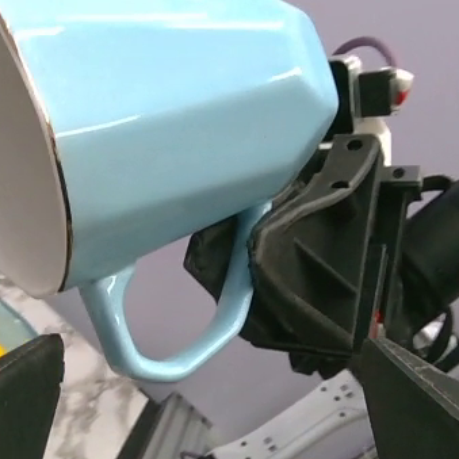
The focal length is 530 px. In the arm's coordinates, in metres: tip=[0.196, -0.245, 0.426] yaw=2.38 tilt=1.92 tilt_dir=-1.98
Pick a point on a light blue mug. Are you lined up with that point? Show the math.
Light blue mug: pixel (118, 111)
Where the gripper would land if lowered straight down: below the picture
Gap right in the picture ≈ -0.059 m
Gap up in the picture ≈ 0.008 m
Picture right, in the arm's axes = (cos(yaw), sin(yaw)) = (cos(2.38), sin(2.38)) = (-0.724, 0.690)
Picture up, in the arm's axes = (-sin(yaw), cos(yaw)) = (-0.690, -0.724)
Move = gap right · picture right + gap up · picture up = -0.059 · (-0.724, 0.690) + 0.008 · (-0.690, -0.724) = (0.037, -0.047) m
Target = tip + move = (0.196, -0.245) + (0.037, -0.047) = (0.233, -0.292) m
Distance to move = √(0.037² + (-0.047)²) = 0.060 m
Lined up (within 0.02 m)? 0.060 ≥ 0.02, so no
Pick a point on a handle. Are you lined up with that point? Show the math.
Handle: pixel (103, 294)
Where the gripper would land if lowered straight down: below the picture
Gap right in the picture ≈ -0.030 m
Gap up in the picture ≈ 0.014 m
Picture right, in the arm's axes = (cos(yaw), sin(yaw)) = (cos(2.38), sin(2.38)) = (-0.724, 0.690)
Picture up, in the arm's axes = (-sin(yaw), cos(yaw)) = (-0.690, -0.724)
Move = gap right · picture right + gap up · picture up = -0.030 · (-0.724, 0.690) + 0.014 · (-0.690, -0.724) = (0.012, -0.031) m
Target = tip + move = (0.196, -0.245) + (0.012, -0.031) = (0.208, -0.276) m
Distance to move = √(0.012² + (-0.031)²) = 0.033 m
Lined up (within 0.02 m)? 0.033 ≥ 0.02, so no
